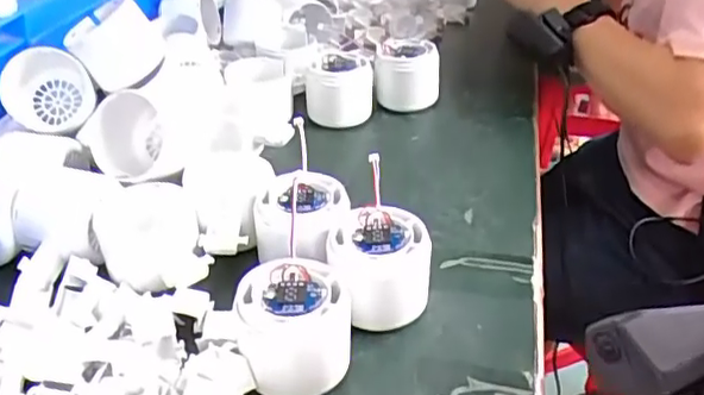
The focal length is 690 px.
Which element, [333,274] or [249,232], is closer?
[333,274]

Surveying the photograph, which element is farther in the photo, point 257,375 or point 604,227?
point 604,227

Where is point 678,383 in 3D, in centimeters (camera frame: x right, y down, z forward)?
(10.8, 6.2, 23.0)

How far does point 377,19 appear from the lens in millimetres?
841

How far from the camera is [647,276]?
749 mm

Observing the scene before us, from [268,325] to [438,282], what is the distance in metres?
0.143

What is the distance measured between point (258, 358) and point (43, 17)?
0.318 metres

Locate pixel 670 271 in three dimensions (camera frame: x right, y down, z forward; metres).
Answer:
(0.345, 0.081, 0.750)

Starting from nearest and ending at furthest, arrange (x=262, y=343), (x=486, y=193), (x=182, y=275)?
(x=262, y=343)
(x=182, y=275)
(x=486, y=193)

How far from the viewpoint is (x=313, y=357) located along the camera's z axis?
33.6 cm

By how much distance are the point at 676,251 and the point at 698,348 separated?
55.2 centimetres

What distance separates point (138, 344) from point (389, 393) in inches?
5.24

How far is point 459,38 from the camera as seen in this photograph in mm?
826

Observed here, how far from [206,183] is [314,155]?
0.157 m

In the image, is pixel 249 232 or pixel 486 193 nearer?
pixel 249 232

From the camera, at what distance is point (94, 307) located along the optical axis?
1.282ft

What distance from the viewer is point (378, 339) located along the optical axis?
392mm

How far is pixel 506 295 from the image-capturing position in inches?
16.80

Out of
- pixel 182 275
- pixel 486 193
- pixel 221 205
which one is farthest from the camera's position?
pixel 486 193

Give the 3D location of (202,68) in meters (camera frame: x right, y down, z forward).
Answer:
(-0.134, -0.116, 0.620)

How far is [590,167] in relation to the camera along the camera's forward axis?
3.088ft

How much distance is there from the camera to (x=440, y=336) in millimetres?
394

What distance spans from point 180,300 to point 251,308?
0.079 meters
